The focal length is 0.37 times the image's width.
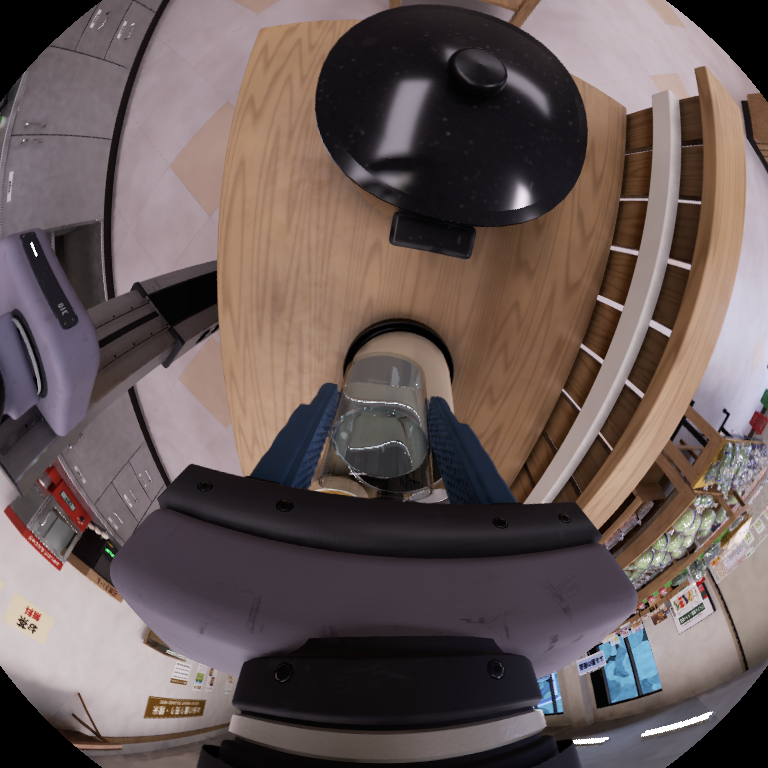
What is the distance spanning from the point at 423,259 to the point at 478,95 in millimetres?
276

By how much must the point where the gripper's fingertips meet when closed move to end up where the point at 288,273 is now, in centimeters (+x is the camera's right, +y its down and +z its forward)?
(-14.7, -18.6, 19.7)

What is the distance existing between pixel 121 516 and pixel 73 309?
7.082ft

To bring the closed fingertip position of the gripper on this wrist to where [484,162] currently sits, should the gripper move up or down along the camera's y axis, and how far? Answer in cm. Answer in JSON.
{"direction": "up", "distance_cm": 18.0}

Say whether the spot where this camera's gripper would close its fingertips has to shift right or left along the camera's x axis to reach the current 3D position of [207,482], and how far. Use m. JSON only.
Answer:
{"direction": "left", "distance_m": 0.048}

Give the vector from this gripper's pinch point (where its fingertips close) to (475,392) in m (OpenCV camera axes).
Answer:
(0.165, 0.000, 0.290)

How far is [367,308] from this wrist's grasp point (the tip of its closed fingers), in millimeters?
260

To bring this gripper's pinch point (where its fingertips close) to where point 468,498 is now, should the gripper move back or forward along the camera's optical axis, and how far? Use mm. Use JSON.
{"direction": "back", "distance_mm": 101}

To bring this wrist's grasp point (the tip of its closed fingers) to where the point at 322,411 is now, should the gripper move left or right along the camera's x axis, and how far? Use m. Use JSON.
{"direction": "left", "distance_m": 0.033}

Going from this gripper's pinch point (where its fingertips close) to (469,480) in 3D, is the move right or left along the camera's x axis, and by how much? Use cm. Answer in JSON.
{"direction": "right", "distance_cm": 3.6}

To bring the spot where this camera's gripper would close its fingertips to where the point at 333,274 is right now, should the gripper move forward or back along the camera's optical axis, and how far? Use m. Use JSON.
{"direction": "forward", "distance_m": 0.198}

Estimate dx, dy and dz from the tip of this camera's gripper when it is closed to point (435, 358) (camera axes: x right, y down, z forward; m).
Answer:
(0.070, -0.050, 0.174)

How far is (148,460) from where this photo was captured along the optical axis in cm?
168.1

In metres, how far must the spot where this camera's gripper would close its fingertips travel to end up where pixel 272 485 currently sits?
0.139

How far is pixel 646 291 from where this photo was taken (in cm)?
26.3

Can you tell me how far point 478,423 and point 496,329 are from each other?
0.190 meters

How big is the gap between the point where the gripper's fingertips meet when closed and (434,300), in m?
0.269

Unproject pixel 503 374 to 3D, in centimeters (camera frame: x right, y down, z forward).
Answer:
(21.2, -1.7, 47.8)

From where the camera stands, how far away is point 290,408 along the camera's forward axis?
0.527 m

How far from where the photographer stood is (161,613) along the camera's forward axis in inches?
1.19
